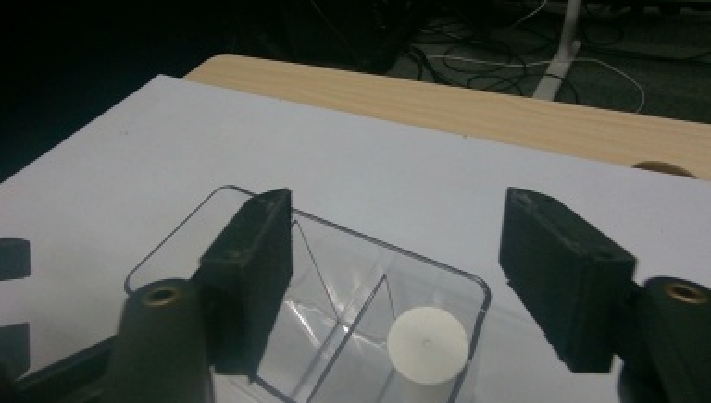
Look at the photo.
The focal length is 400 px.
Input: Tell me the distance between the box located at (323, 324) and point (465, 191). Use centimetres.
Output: approximately 14 centimetres
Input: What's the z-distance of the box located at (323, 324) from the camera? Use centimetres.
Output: approximately 24 centimetres
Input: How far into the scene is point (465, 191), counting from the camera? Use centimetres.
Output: approximately 29 centimetres
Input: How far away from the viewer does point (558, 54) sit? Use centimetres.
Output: approximately 131 centimetres
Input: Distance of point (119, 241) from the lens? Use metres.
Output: approximately 0.32 metres
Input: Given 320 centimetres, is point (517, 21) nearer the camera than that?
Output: yep
